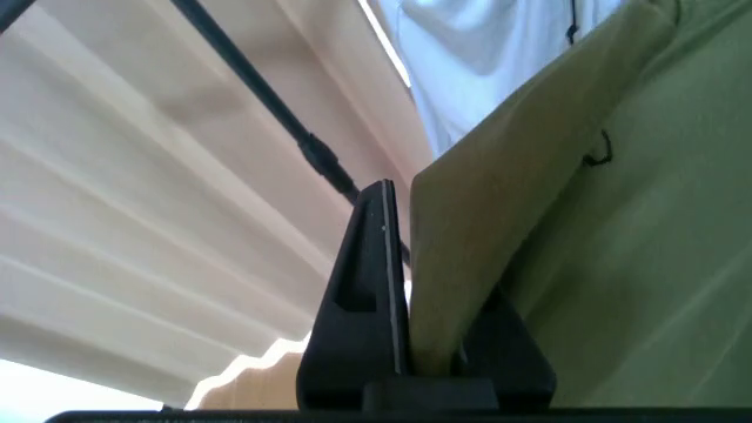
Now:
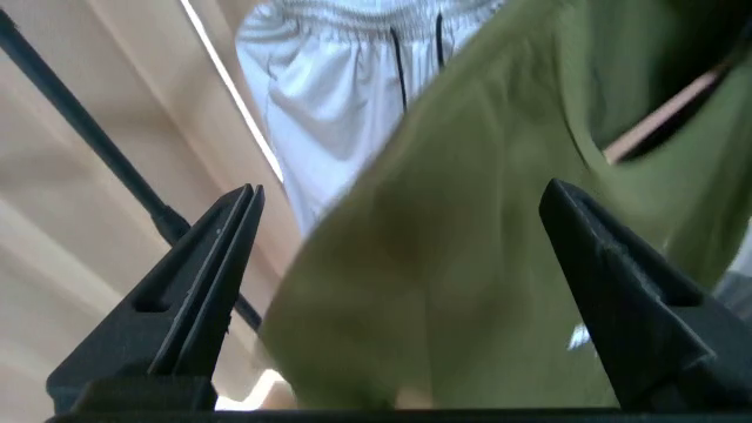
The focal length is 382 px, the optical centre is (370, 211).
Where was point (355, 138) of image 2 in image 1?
[500, 45]
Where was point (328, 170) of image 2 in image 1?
[467, 89]
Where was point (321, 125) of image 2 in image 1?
[460, 34]
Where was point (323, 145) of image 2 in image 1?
[462, 57]
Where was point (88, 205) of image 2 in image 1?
[247, 134]
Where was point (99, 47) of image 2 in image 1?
out of view
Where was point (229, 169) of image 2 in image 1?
[364, 92]
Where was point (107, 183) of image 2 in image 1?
[259, 113]
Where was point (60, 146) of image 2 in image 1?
[220, 81]
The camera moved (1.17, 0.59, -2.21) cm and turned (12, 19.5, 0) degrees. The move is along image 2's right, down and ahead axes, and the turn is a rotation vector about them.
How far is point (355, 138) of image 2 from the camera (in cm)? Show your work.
In image 1: (500, 45)
Lens distortion: small
With the camera's turn undone = (500, 45) rotated by (-12, -19.5, 0) degrees = (361, 140)
Shift in x = 361 - 355 = 6 px, too small to triangulate
Depth ≈ 52.8 cm
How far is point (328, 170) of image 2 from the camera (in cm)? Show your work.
In image 1: (467, 89)
Lens distortion: small
With the camera's turn undone = (467, 89) rotated by (-12, -19.5, 0) degrees = (333, 175)
Shift in x = 333 - 328 = 5 px, too small to triangulate
Depth ≈ 60.1 cm
